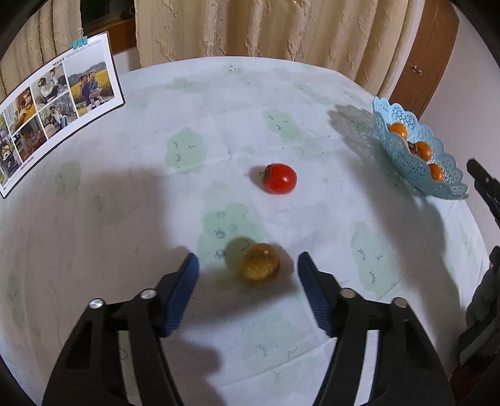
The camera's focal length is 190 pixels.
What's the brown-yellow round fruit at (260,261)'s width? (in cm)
about 2.4 cm

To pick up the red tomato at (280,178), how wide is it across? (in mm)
about 29 mm

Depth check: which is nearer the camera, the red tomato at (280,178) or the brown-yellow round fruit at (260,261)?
the brown-yellow round fruit

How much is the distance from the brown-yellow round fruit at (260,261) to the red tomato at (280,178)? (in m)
about 0.069 m

